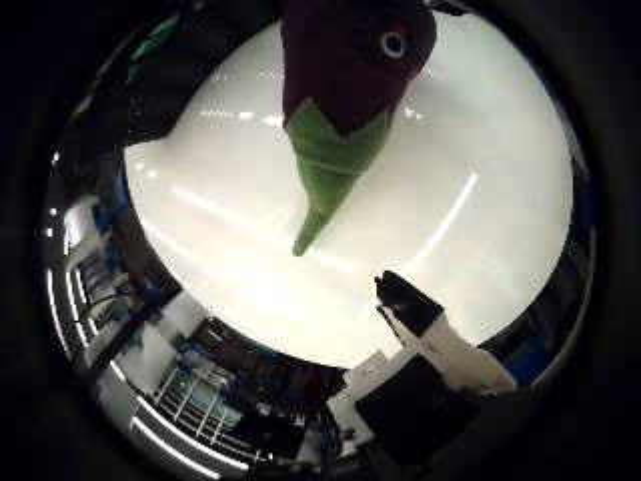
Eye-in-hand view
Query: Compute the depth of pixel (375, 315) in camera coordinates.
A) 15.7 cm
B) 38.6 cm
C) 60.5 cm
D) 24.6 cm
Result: A
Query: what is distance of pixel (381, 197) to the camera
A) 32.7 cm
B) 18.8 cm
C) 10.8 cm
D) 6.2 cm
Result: C
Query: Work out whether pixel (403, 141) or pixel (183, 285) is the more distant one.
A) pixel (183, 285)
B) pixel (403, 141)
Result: A
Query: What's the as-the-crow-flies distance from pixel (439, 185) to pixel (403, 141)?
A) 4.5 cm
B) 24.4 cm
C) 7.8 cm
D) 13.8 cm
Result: A
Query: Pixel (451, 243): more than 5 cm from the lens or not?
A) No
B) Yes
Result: B
